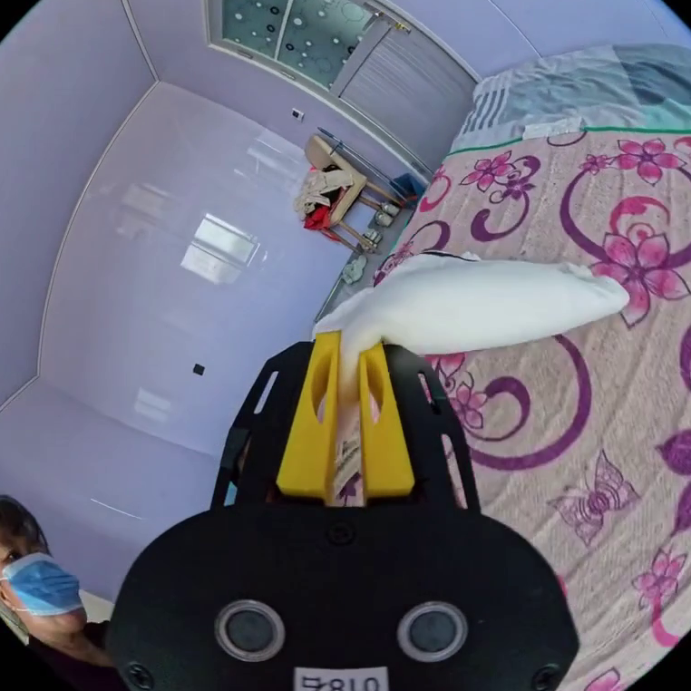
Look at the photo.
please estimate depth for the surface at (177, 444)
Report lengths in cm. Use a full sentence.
The distance between the lens and the surface at (177, 444) is 204.3 cm.

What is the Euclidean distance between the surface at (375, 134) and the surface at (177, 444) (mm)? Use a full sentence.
In the real scene, the surface at (375, 134) and the surface at (177, 444) are separated by 2973 mm, point to point.

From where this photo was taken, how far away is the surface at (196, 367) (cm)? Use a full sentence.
The camera sees the surface at (196, 367) at a depth of 195.8 cm.

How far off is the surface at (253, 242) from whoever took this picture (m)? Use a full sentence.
In this image, the depth of the surface at (253, 242) is roughly 1.865 m.

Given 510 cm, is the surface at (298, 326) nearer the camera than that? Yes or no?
yes

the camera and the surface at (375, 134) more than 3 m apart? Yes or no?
no

